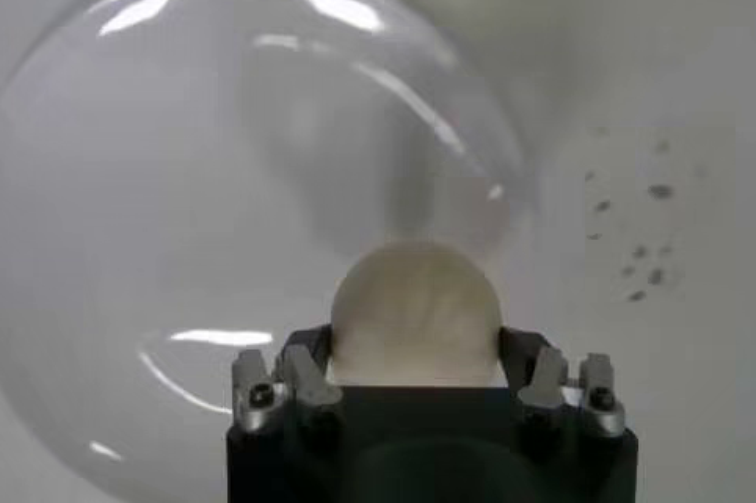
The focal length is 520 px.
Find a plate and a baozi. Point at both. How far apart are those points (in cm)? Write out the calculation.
Plate: pixel (134, 207), depth: about 30.2 cm
Baozi: pixel (413, 314), depth: about 22.0 cm
Difference in the image plane: about 16.8 cm
Depth difference = 30.2 - 22.0 = 8.2 cm
Total distance = sqrt(difference in the image plane^2 + depth difference^2) = sqrt(16.8^2 + 8.2^2) = 18.7 cm
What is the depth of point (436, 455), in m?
0.134
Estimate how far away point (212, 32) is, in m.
0.292
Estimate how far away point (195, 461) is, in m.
0.309
